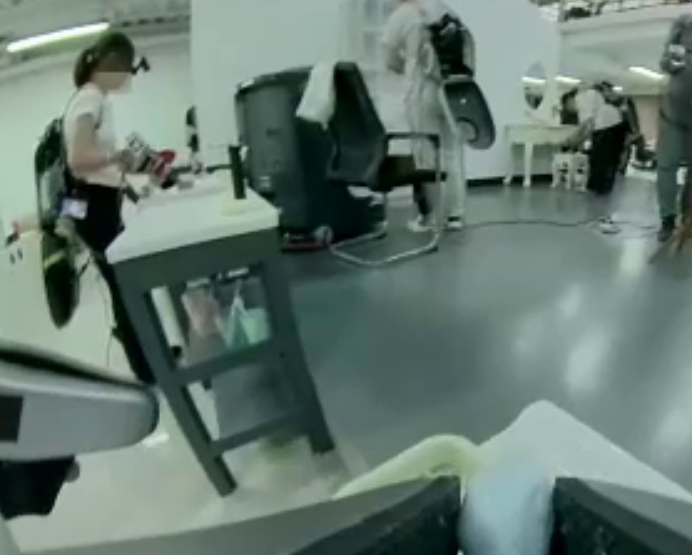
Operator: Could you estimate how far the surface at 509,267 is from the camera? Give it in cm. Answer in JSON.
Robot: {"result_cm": 179.6}
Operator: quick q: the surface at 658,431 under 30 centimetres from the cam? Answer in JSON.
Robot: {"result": false}
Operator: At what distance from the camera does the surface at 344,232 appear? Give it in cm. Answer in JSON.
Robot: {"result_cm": 247.1}
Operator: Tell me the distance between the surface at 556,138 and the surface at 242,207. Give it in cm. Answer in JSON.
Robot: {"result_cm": 418.0}
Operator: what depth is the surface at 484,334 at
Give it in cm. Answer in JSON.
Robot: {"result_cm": 125.8}
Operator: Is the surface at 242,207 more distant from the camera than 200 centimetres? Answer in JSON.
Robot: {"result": false}
